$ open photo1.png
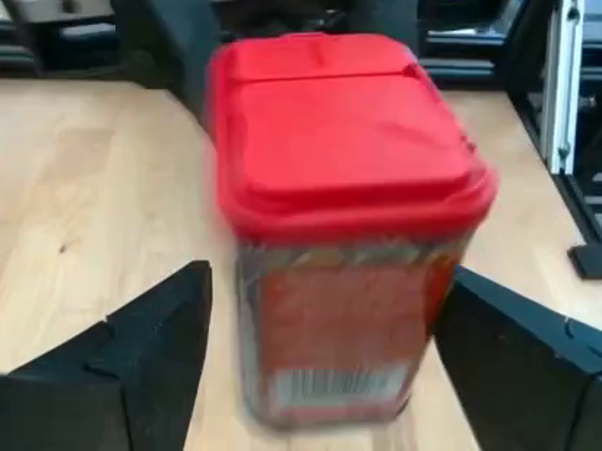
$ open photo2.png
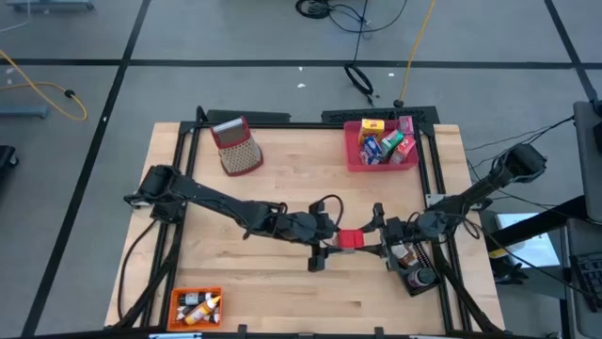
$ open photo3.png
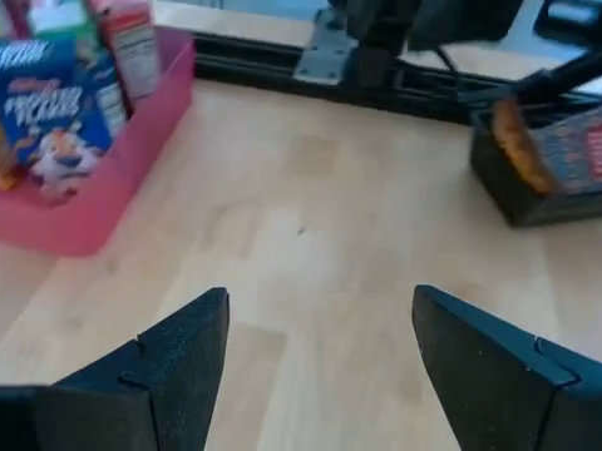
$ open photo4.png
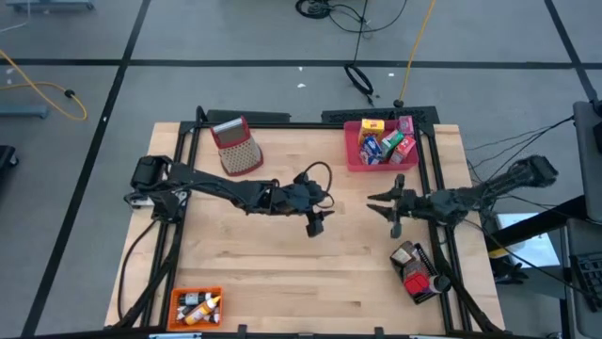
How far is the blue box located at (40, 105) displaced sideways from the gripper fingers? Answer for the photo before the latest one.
About 0.179 m to the left, I think.
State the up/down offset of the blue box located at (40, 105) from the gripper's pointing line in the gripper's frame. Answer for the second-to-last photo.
Looks like 0.041 m up.
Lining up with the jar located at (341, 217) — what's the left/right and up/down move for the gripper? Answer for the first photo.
You'd go 0.000 m to the right and 0.029 m up.
